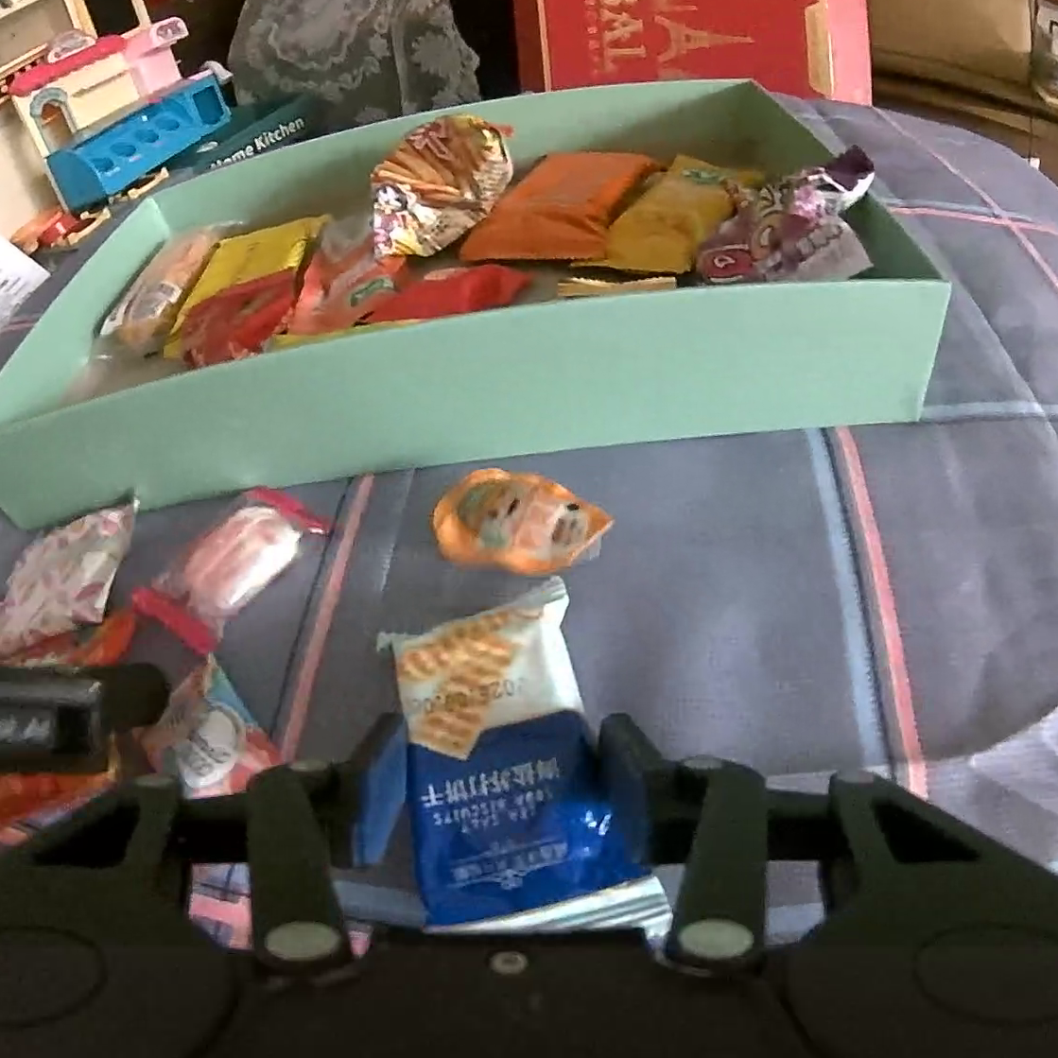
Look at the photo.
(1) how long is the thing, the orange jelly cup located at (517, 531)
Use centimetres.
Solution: 5.0 cm.
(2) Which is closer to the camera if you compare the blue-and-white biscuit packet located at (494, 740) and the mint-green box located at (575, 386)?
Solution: The blue-and-white biscuit packet.
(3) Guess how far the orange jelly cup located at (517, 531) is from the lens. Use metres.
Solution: 0.191 m.
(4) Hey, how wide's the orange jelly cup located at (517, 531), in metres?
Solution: 0.030 m.
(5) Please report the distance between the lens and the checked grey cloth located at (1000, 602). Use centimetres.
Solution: 16.7 cm.
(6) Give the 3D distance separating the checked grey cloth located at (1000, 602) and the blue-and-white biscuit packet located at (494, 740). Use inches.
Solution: 5.9 in.
